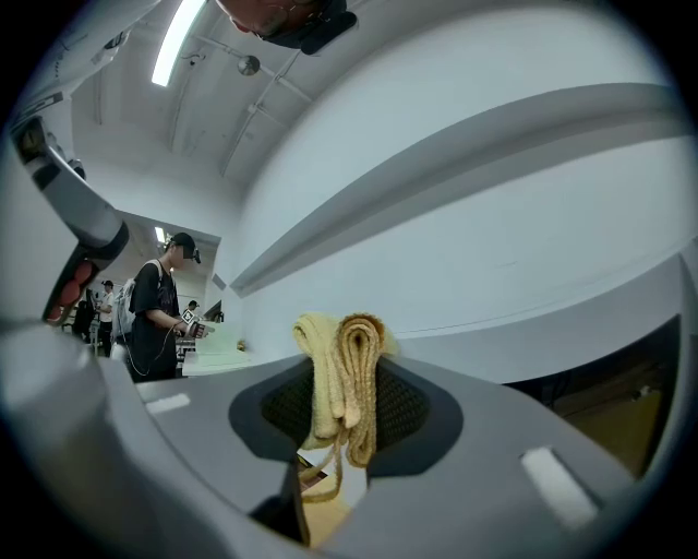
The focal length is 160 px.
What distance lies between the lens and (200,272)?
3394mm

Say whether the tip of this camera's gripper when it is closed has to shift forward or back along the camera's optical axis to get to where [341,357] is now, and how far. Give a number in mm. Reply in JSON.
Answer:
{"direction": "back", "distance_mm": 28}

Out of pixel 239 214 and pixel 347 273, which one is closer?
pixel 347 273

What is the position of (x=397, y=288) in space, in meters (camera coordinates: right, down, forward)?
(0.169, 0.051, 0.561)

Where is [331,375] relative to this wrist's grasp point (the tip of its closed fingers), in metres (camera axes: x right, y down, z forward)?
(-0.002, -0.001, -0.030)

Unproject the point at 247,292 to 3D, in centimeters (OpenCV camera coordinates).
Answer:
(-115.1, 20.4, 168.6)

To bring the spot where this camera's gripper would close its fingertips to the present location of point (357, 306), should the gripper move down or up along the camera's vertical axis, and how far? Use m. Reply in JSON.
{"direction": "down", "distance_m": 0.078}

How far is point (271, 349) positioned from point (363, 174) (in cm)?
126.0

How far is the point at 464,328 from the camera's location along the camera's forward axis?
0.40 m

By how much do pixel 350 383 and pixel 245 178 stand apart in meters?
2.90

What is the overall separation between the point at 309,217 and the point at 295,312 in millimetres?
561

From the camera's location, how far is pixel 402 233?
1.910 ft

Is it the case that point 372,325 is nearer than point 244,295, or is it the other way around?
point 372,325

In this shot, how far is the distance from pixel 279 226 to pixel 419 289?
0.85 m

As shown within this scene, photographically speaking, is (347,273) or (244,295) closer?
(347,273)

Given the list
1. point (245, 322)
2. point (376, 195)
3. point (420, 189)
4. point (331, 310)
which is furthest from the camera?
point (245, 322)

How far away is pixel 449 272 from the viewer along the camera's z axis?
45.5 centimetres

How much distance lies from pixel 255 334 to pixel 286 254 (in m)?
0.83

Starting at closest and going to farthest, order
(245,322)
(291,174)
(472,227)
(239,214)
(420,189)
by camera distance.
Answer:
(472,227), (420,189), (291,174), (245,322), (239,214)

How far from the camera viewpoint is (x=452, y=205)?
0.47m

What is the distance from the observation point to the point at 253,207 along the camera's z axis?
154.2 centimetres

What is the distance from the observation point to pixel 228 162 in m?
1.70

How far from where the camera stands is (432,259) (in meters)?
0.50

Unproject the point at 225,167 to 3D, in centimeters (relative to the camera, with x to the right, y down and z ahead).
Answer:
(-174.5, -150.1, 176.0)

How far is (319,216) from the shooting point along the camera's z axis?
754mm

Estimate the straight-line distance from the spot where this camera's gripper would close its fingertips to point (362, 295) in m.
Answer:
0.55

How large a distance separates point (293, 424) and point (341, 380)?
0.110ft
